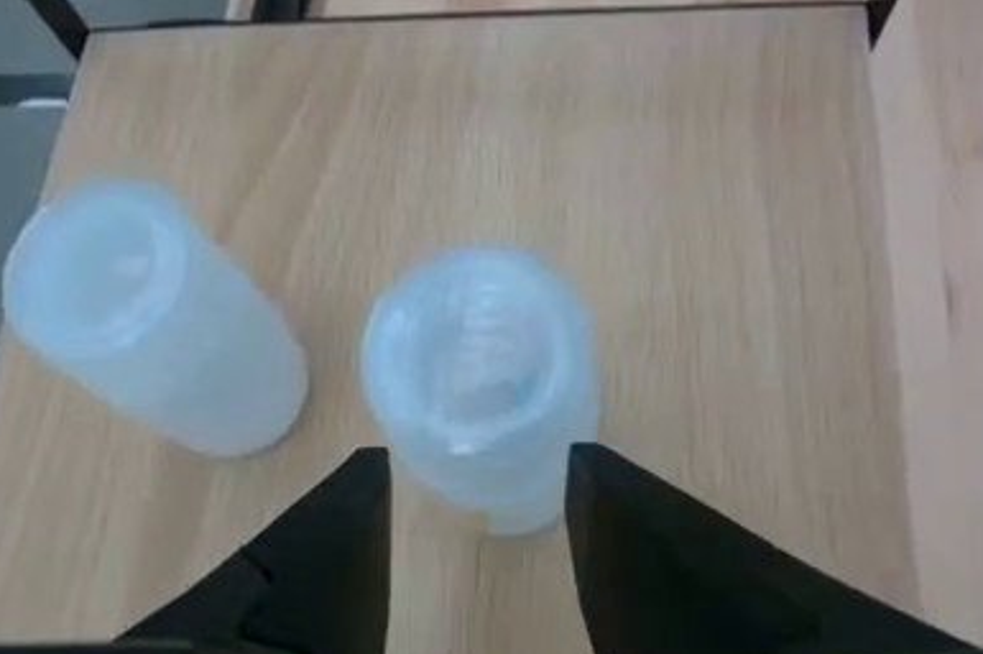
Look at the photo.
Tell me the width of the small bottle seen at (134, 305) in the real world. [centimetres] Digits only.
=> 3.1
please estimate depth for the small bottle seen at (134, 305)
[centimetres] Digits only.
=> 12.4
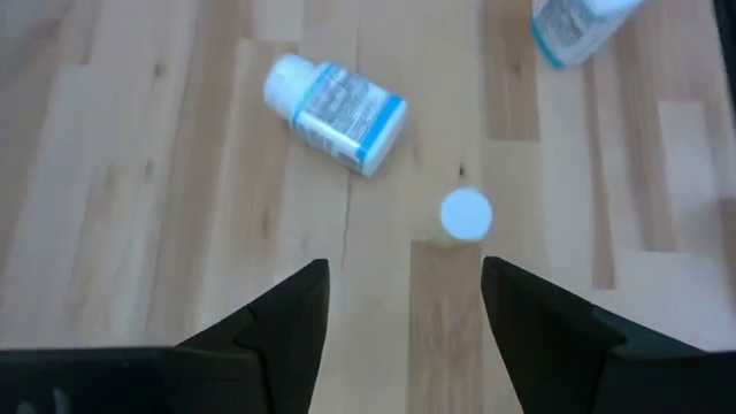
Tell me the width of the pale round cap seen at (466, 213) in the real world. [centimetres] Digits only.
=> 2.6
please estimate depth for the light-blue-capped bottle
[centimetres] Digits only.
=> 24.0
